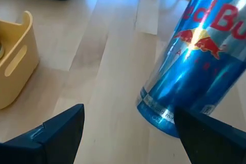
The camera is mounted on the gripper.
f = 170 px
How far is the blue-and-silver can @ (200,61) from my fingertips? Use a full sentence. Measured from the fingertips, the blue-and-silver can @ (200,61) is 0.055 m away.
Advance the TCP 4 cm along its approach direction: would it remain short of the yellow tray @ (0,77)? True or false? true
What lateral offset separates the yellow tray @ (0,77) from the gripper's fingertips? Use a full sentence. The arm's lateral step to align the jaws with the yellow tray @ (0,77) is 0.137 m to the left.
